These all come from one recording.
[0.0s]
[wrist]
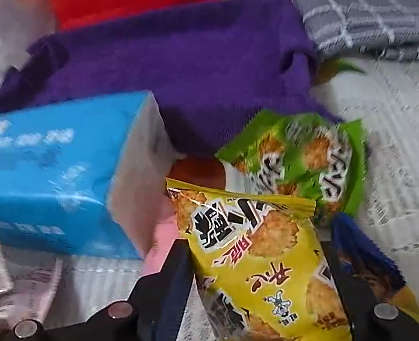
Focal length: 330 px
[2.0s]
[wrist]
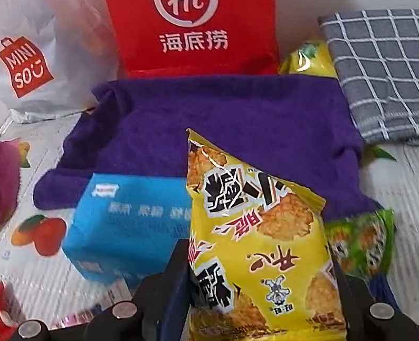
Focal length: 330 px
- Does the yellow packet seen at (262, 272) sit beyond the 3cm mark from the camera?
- yes
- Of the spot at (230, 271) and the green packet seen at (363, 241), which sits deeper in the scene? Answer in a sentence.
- That's the green packet seen at (363, 241).
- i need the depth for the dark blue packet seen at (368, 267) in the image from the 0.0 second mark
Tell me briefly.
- About 13.7cm.
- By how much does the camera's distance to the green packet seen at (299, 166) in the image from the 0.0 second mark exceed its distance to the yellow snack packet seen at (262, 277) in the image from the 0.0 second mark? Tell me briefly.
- 7.7cm farther.
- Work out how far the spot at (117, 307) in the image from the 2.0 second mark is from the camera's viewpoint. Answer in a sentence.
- Its depth is about 8.0cm.
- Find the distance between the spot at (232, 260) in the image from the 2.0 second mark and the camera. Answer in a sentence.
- The camera is 9.2cm from the spot at (232, 260) in the image from the 2.0 second mark.
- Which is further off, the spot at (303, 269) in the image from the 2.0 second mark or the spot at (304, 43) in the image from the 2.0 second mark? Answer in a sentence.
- The spot at (304, 43) in the image from the 2.0 second mark is deeper.
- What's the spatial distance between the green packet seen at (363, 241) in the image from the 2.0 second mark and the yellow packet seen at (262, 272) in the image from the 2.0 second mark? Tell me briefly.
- Just about 18.2cm.
